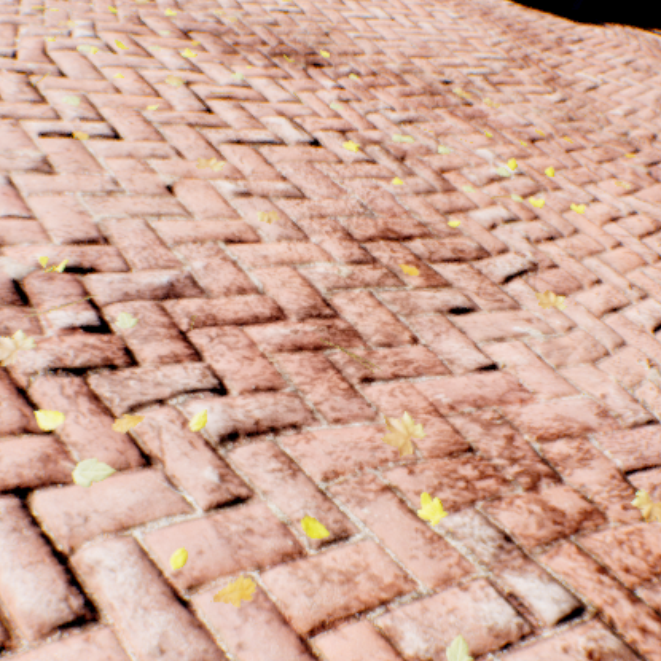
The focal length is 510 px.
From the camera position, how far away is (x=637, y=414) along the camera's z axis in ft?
6.37

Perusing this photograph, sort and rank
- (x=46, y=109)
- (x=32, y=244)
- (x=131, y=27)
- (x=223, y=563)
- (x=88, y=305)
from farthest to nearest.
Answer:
(x=131, y=27) → (x=46, y=109) → (x=32, y=244) → (x=88, y=305) → (x=223, y=563)

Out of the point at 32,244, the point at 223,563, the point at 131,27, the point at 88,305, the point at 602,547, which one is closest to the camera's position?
the point at 223,563

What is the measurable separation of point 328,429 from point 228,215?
1162mm

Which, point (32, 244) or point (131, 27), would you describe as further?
point (131, 27)

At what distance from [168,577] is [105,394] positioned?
2.03 ft

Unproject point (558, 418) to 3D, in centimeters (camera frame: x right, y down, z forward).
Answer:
(84, 33, 186)

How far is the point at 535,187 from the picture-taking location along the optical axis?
10.00ft

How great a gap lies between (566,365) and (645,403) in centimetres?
33

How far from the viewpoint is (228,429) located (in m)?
1.60

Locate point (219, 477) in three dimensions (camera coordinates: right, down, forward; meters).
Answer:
(-0.33, 0.43, 1.49)

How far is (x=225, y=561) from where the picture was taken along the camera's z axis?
1.33m

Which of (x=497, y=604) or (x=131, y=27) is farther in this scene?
(x=131, y=27)

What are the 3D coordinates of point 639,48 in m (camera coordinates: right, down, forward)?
(3.30, -2.99, 5.58)

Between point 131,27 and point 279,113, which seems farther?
point 131,27

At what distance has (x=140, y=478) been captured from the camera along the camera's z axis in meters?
1.44

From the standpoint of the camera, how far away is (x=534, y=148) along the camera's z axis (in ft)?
11.2

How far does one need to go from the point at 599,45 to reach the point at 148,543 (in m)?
6.28

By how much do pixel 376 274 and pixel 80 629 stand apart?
1.63 metres

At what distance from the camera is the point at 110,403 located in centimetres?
159

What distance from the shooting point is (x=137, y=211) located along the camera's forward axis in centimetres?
224

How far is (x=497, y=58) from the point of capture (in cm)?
447

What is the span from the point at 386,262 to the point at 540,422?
95 centimetres
